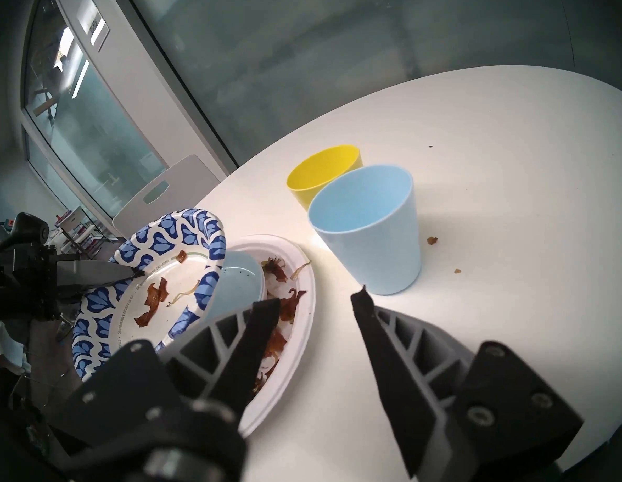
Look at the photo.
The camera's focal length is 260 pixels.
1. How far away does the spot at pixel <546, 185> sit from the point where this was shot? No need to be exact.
It's roughly 8 in from the lens.
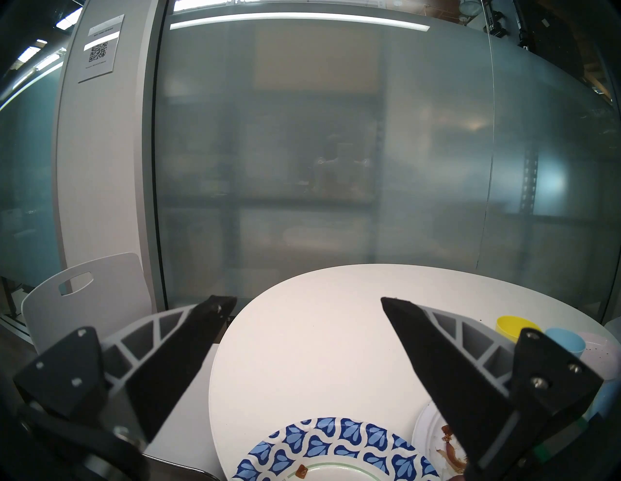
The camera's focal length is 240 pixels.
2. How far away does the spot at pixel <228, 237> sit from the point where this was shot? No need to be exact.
It's roughly 37 in from the lens.
